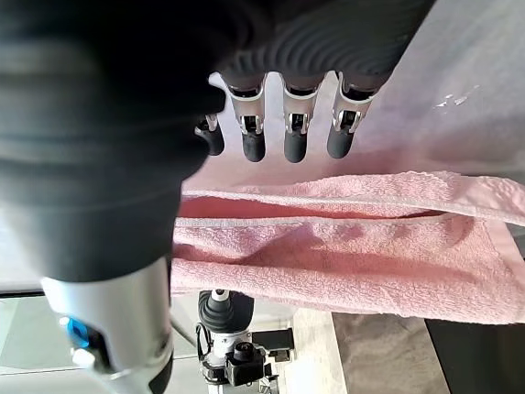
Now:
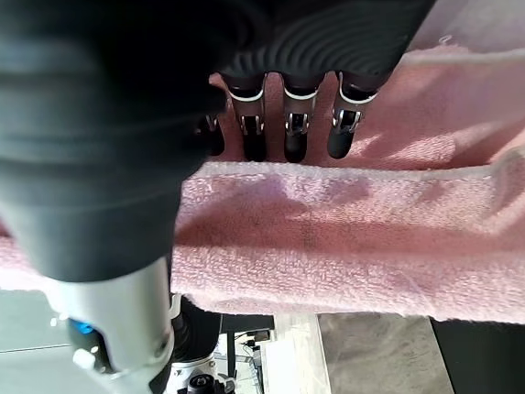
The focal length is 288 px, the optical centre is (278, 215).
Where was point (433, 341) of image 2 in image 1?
[431, 349]
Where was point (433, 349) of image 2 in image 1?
[432, 356]
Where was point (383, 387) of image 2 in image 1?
[389, 385]
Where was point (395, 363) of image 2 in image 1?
[399, 366]
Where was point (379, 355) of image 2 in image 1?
[385, 358]
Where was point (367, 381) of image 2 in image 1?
[376, 380]
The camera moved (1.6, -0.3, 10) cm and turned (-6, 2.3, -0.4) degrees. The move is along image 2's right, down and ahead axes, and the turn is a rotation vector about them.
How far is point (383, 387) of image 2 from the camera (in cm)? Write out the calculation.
Match in image 1: (389, 385)
Lens distortion: small
Without the rotation = (389, 385) rotated by (6, -2.3, 0.4) degrees = (369, 345)
Shift in y = 345 - 387 = -42 px
Pixels from centre = 345 - 215 = 130 px
Depth = (focal length · move down - pixels from centre · move ahead) / shift = (288 · (-0.3) - 130 · 10) / (-42) = (-86.4 - 1300) / (-42) = -1386.4 / (-42) = 33.0 cm
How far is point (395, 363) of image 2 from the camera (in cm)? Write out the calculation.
Match in image 1: (399, 366)
Lens distortion: small
Without the rotation = (399, 366) rotated by (6, -2.3, 0.4) degrees = (379, 328)
Shift in y = 328 - 363 = -35 px
Pixels from centre = 328 - 215 = 113 px
Depth = (focal length · move down - pixels from centre · move ahead) / shift = (288 · (-0.3) - 113 · 10) / (-35) = (-86.4 - 1130) / (-35) = -1216.4 / (-35) = 34.8 cm
